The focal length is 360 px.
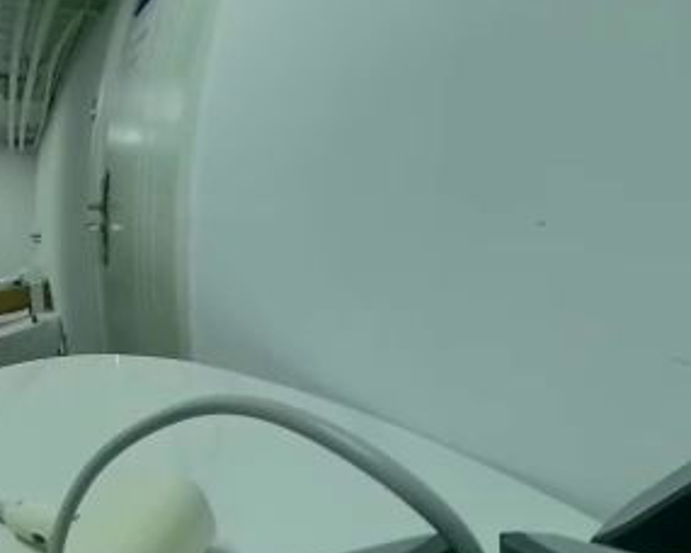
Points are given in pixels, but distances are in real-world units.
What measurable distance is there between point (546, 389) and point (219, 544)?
11.81 inches

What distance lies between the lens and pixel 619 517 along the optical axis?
13.1 cm

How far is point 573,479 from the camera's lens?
0.850 feet

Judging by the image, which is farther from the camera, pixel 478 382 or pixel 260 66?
pixel 260 66

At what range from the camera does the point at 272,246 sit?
1.852 feet

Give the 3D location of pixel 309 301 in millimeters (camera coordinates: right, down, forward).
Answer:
(-49, 33, 510)

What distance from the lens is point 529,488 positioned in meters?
0.279

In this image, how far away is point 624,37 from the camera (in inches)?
9.17

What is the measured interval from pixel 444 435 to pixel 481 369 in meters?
0.092

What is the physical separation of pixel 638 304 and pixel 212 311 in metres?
0.688

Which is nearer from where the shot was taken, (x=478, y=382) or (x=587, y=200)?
(x=587, y=200)

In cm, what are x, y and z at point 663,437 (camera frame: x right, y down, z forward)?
(25.4, 12.8, 20.4)

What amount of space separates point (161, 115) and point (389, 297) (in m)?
0.846

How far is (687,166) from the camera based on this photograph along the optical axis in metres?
0.202

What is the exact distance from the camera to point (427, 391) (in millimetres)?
377

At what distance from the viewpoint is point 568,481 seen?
262 mm

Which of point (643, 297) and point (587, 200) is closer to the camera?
point (643, 297)
